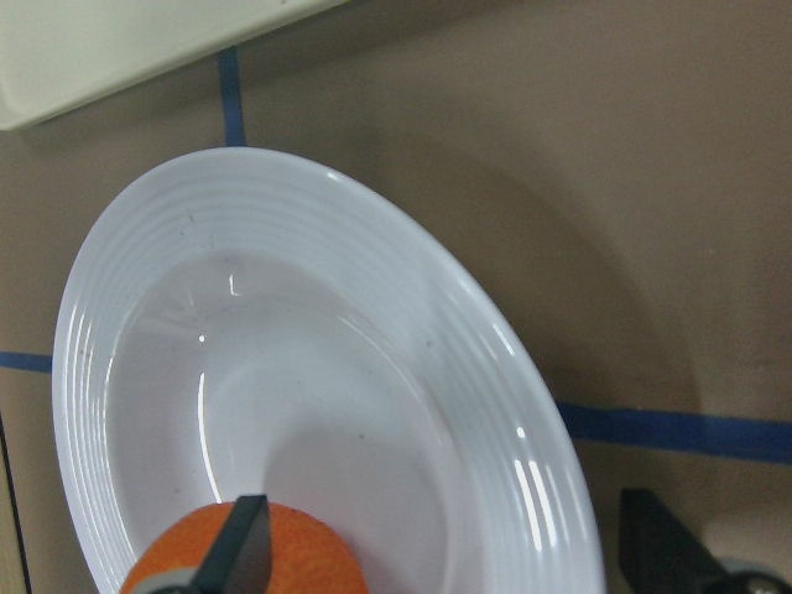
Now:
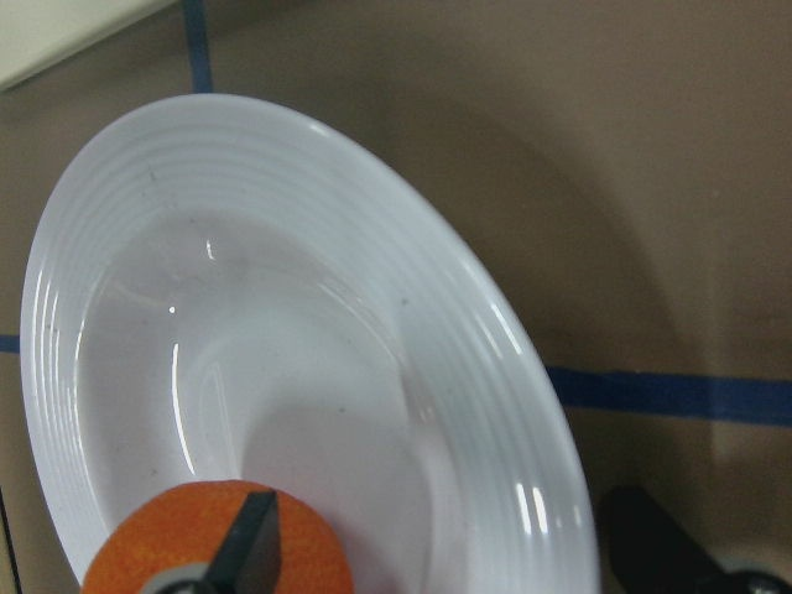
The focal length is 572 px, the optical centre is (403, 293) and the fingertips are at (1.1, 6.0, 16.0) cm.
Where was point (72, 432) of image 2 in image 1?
[100, 452]
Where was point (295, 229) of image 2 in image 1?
[323, 271]
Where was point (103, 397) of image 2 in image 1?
[131, 419]
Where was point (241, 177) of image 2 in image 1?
[276, 223]
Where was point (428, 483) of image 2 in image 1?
[444, 504]
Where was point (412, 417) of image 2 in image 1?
[430, 444]
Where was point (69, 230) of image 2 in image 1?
[107, 263]
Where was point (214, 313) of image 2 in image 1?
[240, 342]
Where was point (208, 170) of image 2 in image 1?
[244, 215]
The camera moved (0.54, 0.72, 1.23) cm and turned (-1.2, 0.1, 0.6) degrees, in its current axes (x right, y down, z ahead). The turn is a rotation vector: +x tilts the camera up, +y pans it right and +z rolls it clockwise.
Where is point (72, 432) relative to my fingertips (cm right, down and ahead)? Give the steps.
Match in image 1: (100, 452)
Lens distortion: small
Corrected for the turn = (100, 452) rotated by (1.2, -0.1, -0.6) degrees = (102, 442)
Shift in x = 102 − 72 = 30 px
Pixels from centre = 102 − 403 = -301 px
Depth = (focal length × move right − pixels from centre × move ahead) ÷ shift = (572 × 0.54 − (-301) × 1.23) ÷ 30 = (308.88 − (-370.23)) ÷ 30 = 679.11 ÷ 30 = 22.6 cm
Right of the camera = (x − centre x) × depth ÷ focal length = (72 − 403) × 22.6 ÷ 572 = -13.1 cm
Down from the camera = (y − centre y) × depth ÷ focal length = (432 − 293) × 22.6 ÷ 572 = 5.5 cm
From the fingertips = (right, down, depth) − fingertips = (-13.1, 5.5, 22.6) − (1.1, 6.0, 16.0) = (-14.2, -0.5, 6.6) cm
Between the fingers? no
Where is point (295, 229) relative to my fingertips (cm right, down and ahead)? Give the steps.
Match in image 1: (323, 271)
Lens distortion: small
Corrected for the turn = (323, 271) rotated by (1.2, -0.1, -0.6) degrees = (322, 260)
Shift in y = 260 − 229 = 31 px
Pixels from centre = 260 − 293 = -33 px
Depth = (focal length × move down − pixels from centre × move ahead) ÷ shift = (572 × 0.72 − (-33) × 1.23) ÷ 31 = (411.84 − (-40.59)) ÷ 31 = 452.43 ÷ 31 = 14.6 cm
Right of the camera = (x − centre x) × depth ÷ focal length = (295 − 403) × 14.6 ÷ 572 = -2.8 cm
Down from the camera = (y − centre y) × depth ÷ focal length = (229 − 293) × 14.6 ÷ 572 = -1.6 cm
From the fingertips = (right, down, depth) − fingertips = (-2.8, -1.6, 14.6) − (1.1, 6.0, 16.0) = (-3.9, -7.6, -1.4) cm
Between the fingers? no
